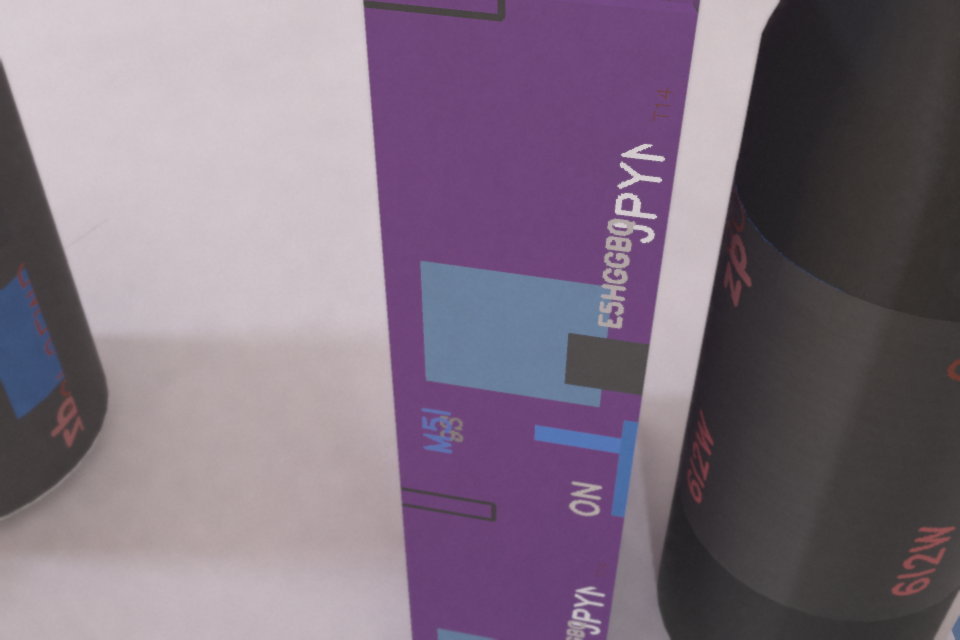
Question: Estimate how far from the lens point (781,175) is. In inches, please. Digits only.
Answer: 6.2

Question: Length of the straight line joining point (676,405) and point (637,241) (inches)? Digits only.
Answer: 6.3

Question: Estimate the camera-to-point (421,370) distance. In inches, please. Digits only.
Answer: 6.7

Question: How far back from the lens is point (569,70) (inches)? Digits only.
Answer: 5.1

